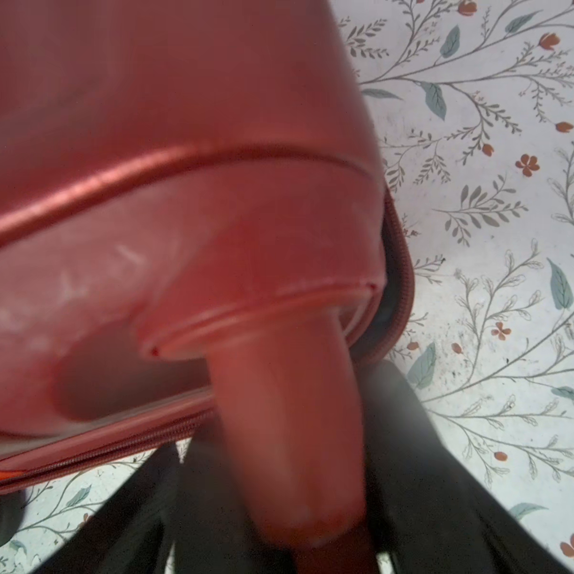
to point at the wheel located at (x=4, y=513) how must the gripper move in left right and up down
10.3 inches to the left and 8.1 inches down

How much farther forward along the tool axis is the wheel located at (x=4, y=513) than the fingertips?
4.0 inches

